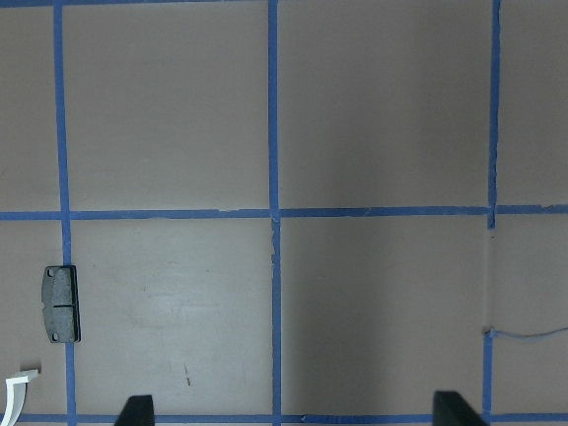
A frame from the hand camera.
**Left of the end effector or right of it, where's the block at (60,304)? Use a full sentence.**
Relative to my fingers, the block at (60,304) is on my left.

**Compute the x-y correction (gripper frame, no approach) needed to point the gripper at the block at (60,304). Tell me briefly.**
Move the gripper 23.7 centimeters left and 5.8 centimeters down.

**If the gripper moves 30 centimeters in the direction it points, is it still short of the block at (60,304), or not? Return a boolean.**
True

